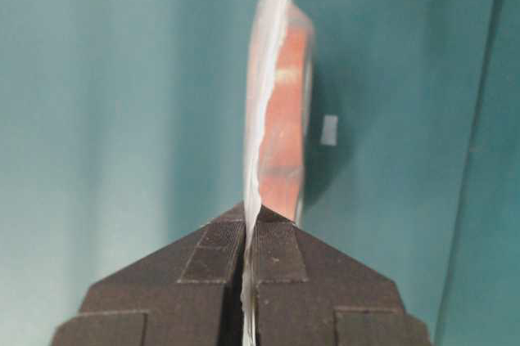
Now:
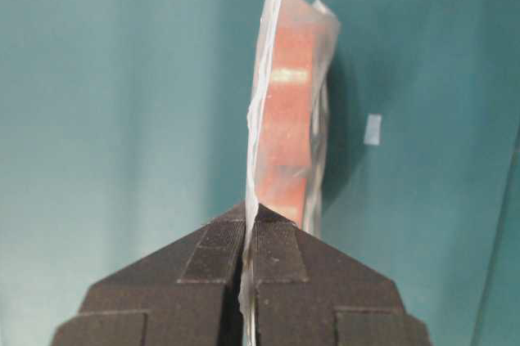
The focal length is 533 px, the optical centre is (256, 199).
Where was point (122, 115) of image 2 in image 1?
[80, 117]
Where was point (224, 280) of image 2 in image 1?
on the gripper
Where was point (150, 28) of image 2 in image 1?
[108, 30]
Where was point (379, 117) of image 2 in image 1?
[335, 118]
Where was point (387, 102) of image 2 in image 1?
[344, 104]
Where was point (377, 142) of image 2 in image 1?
[334, 143]
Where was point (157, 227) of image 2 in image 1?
[117, 230]
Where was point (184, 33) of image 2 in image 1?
[142, 35]
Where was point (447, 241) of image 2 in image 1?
[406, 242]
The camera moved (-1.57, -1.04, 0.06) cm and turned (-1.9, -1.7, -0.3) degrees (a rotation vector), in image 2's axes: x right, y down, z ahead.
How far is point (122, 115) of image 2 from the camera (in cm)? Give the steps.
Same point in image 1: (80, 117)
Lens distortion: small
Corrected for the turn = (80, 117) rotated by (1.9, 1.7, 0.3) degrees = (97, 99)
Shift in x = 97 - 122 = -25 px
Pixels from centre = 97 - 256 = -159 px
Depth = (focal length × move right - pixels from centre × move ahead) / shift = (533 × (-1.57) - (-159) × 0.06) / (-25) = (-836.81 - (-9.54)) / (-25) = -827.27 / (-25) = 33.1 cm
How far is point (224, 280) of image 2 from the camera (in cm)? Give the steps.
Same point in image 1: it moves with the camera, so can't triangulate
Depth by eye ≈ 9.6 cm
